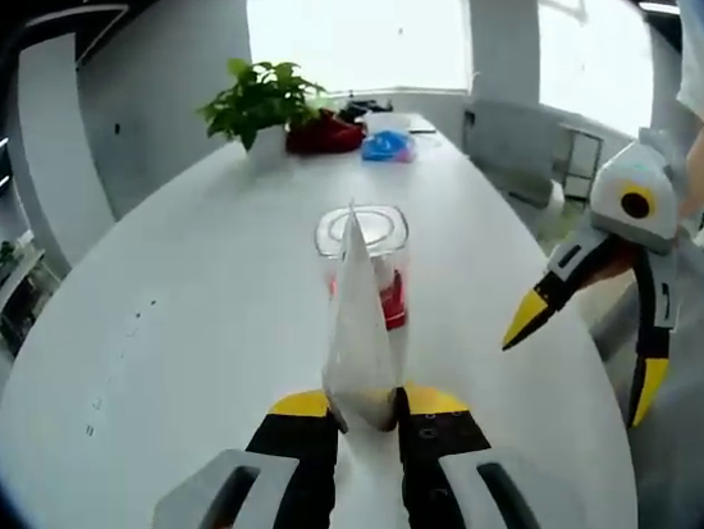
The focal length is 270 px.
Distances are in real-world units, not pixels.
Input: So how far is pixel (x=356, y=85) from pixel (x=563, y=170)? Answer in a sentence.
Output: Pixel (x=563, y=170) lies at a distance from pixel (x=356, y=85) of about 1.70 m.
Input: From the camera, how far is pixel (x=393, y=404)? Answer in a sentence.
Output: The camera is separated from pixel (x=393, y=404) by 0.10 m.
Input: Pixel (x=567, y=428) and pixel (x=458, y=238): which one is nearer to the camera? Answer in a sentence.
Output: Of pixel (x=458, y=238) and pixel (x=567, y=428), the one nearer the lens is pixel (x=567, y=428).
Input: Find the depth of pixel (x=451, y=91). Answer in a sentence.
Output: The z-distance from the camera to pixel (x=451, y=91) is 1.73 m.
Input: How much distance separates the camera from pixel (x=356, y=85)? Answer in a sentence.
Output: Pixel (x=356, y=85) lies at roughly 1.78 m from the camera.
